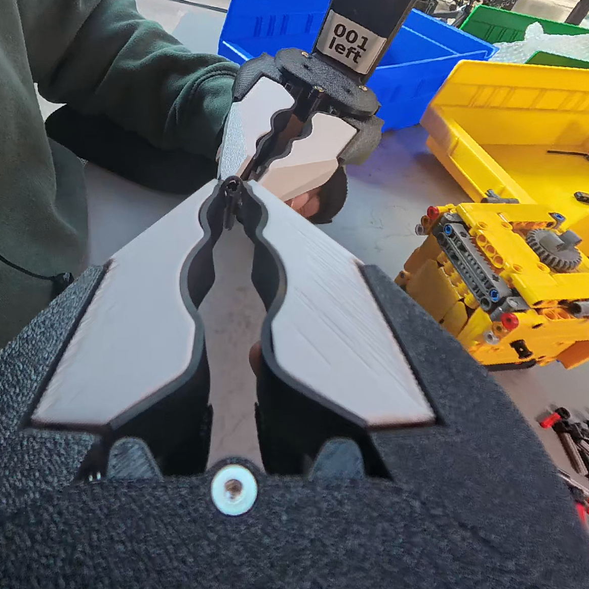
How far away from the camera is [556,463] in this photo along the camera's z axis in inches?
11.81

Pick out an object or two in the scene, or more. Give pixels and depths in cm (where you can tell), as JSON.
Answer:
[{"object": "yellow brick-built model", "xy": [515, 276], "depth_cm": 23.4}, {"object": "blue bin", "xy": [421, 50]}, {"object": "black axle", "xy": [230, 208]}, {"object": "green bin", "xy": [541, 34]}]

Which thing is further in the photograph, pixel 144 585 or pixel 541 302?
pixel 541 302

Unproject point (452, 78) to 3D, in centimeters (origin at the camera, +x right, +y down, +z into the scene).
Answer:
(17.1, -24.3, 44.5)

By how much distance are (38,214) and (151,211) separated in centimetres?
11.6

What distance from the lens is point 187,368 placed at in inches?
2.85

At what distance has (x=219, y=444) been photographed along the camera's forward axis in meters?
0.240

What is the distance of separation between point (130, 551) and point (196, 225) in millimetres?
74

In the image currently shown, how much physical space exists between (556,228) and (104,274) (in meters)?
0.286

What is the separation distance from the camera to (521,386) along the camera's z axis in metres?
0.329

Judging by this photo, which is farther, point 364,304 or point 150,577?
point 364,304

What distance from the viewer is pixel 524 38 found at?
741 millimetres

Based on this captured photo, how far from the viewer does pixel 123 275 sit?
0.289ft

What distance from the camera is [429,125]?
47.5 centimetres

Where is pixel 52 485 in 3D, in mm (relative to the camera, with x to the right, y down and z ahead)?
(-33, 25, 57)

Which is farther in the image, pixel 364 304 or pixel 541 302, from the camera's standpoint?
pixel 541 302

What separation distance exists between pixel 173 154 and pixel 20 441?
323mm

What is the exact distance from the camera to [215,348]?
0.272 meters
